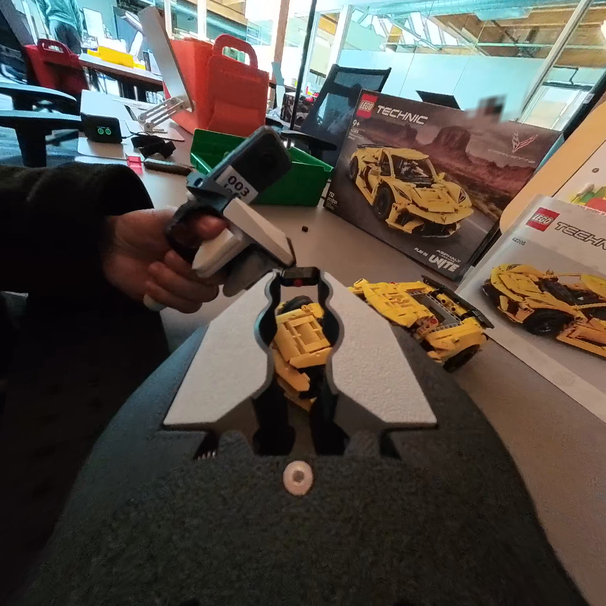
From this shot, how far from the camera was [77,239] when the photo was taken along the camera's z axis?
0.223 m

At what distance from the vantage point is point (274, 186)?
1.927ft

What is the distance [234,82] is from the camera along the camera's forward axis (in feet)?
2.942

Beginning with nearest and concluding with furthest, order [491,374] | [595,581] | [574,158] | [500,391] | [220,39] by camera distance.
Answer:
1. [595,581]
2. [500,391]
3. [491,374]
4. [574,158]
5. [220,39]

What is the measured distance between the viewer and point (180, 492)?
1.87 inches

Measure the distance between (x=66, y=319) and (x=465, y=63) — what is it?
16.558ft

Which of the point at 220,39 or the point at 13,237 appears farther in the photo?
the point at 220,39

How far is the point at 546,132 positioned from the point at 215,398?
570 millimetres

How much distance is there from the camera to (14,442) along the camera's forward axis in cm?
14.5

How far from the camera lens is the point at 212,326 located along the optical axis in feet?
0.312

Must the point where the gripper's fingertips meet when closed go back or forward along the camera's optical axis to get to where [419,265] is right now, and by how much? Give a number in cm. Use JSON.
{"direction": "forward", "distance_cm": 39.2}

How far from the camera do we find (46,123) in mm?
669

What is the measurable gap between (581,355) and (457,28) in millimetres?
5473

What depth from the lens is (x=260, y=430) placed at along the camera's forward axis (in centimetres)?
19.6

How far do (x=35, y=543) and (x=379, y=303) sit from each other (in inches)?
10.50

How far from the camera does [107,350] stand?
0.203m

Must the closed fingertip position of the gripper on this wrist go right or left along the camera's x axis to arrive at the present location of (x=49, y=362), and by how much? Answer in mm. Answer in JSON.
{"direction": "left", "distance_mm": 184}

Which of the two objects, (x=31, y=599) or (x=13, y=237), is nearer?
(x=31, y=599)

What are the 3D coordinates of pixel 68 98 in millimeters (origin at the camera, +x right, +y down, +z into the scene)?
(-931, -811, 1010)

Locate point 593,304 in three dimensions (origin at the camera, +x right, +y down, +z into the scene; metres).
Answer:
(0.353, 0.002, 0.309)

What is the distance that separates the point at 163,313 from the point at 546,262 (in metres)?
0.483

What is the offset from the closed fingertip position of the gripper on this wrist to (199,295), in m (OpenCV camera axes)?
(-0.089, 0.009, 0.067)

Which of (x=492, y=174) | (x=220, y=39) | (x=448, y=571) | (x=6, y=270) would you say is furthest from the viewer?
(x=220, y=39)

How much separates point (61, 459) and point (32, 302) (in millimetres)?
164

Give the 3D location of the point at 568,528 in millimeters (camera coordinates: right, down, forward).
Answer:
(207, 176, 198)

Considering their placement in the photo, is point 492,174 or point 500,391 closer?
point 500,391

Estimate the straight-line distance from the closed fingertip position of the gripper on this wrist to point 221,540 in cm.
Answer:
12.4
